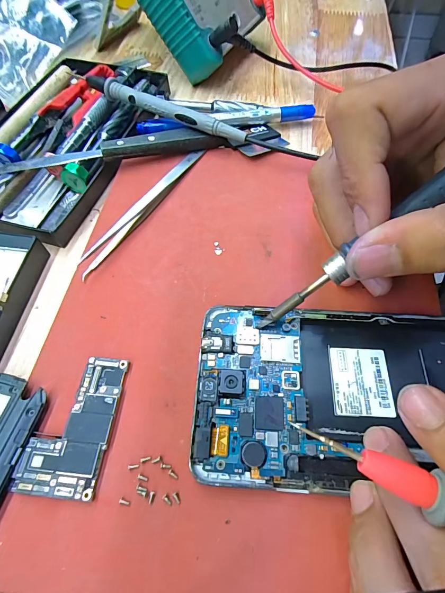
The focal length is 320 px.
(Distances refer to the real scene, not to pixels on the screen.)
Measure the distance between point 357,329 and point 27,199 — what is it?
0.714 ft

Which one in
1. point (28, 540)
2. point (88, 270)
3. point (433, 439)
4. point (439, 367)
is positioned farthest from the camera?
point (88, 270)

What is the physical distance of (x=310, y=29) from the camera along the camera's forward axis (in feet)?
1.07

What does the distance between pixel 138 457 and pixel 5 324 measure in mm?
94

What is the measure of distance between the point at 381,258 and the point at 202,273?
9.1 cm

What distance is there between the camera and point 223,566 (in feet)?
0.37

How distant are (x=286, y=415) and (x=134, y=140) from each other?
18.7cm

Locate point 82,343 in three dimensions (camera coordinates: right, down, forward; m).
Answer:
(-0.069, 0.023, 0.156)

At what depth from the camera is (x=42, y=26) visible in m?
0.25

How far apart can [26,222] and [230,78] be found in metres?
0.21

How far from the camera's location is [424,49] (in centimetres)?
175.5

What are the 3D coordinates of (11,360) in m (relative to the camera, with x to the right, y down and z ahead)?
(-0.107, 0.032, 0.161)

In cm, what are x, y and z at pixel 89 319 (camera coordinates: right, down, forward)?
(-6.8, 1.2, 16.2)

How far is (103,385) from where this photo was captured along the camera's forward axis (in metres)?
0.14

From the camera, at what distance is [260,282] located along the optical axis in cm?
17.2

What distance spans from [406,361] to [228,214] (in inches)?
4.90

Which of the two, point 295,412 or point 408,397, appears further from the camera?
point 295,412

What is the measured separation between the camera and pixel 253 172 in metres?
0.21

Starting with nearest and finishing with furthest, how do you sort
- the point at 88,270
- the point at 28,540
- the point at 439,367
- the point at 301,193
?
the point at 28,540
the point at 439,367
the point at 88,270
the point at 301,193

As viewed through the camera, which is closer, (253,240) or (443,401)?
(443,401)

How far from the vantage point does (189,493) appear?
0.13 metres

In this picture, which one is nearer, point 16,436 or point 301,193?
point 16,436

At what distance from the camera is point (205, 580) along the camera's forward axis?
0.11m
